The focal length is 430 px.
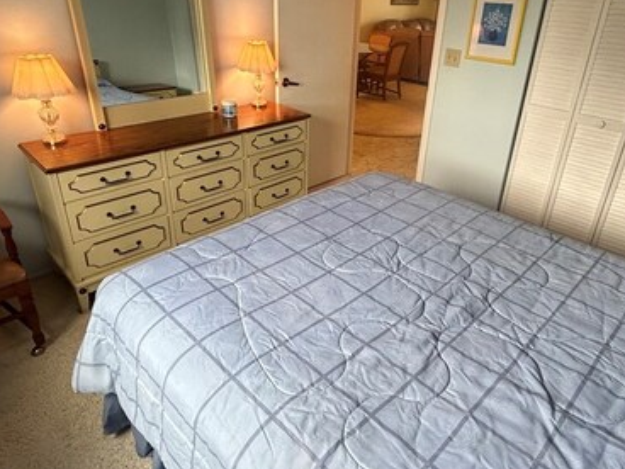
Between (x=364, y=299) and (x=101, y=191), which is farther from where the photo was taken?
(x=101, y=191)

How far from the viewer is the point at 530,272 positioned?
1.45m

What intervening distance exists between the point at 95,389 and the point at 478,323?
4.04ft

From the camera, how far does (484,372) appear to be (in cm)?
109

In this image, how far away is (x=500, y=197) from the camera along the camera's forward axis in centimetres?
272

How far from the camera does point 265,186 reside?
2.74 metres

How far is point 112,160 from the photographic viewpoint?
2027mm

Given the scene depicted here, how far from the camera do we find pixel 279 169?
277 centimetres

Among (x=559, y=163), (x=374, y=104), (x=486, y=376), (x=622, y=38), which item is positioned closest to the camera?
(x=486, y=376)

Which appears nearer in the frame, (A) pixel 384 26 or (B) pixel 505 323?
(B) pixel 505 323

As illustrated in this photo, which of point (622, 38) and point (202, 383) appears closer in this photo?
point (202, 383)

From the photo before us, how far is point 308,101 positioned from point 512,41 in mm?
1427

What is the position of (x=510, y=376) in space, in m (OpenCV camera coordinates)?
(0.50, 0.35, 1.08)

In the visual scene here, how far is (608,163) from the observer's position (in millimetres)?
2208

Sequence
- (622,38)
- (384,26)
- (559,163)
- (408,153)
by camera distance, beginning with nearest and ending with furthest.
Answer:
(622,38), (559,163), (408,153), (384,26)

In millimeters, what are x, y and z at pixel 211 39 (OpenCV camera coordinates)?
(-595, -1179, 2510)

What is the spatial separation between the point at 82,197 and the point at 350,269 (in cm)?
133

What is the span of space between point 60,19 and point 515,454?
8.17 ft

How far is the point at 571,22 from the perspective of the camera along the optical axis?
6.84 ft

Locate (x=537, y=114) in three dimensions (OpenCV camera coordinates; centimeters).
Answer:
(132, -71, 237)

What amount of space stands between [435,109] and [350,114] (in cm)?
81

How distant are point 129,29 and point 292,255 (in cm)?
166

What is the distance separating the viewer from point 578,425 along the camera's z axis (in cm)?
97
